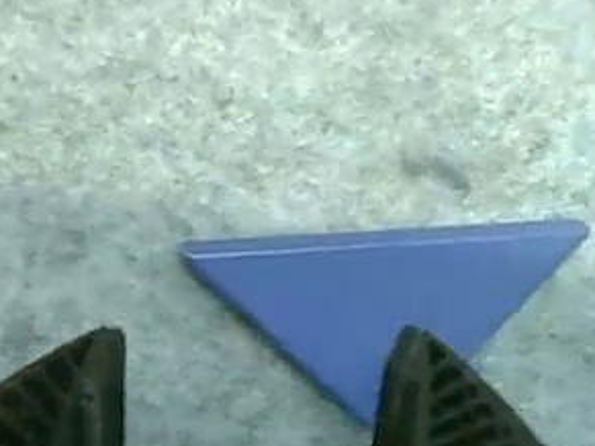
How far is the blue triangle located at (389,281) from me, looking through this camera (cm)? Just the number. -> 15.2
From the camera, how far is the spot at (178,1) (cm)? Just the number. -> 14.9
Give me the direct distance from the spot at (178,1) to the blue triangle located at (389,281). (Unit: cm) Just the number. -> 5.7
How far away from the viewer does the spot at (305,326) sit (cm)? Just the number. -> 15.0
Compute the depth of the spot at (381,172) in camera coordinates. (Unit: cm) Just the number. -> 15.8
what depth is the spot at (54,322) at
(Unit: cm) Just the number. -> 15.4
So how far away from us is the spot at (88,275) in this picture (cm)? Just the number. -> 15.4
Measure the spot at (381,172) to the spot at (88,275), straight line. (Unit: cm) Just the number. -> 5.2
